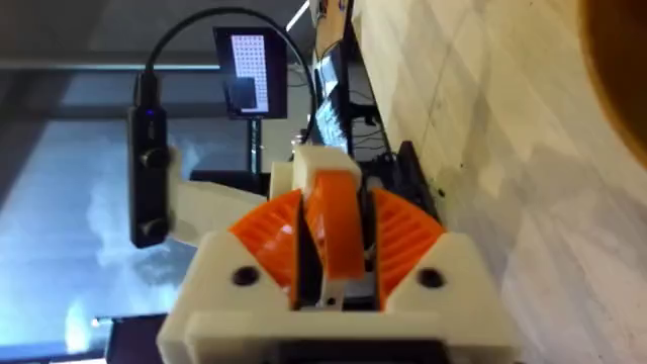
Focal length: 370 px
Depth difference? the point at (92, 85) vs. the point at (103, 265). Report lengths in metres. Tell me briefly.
By about 0.42 m.

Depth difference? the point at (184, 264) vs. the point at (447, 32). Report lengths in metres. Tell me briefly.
By about 1.68 m.

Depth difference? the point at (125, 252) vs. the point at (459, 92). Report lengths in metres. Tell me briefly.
By about 1.67 m.

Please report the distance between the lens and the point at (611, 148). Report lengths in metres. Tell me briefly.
Roughly 0.21 m.

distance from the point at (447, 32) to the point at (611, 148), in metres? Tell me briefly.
About 0.23 m.

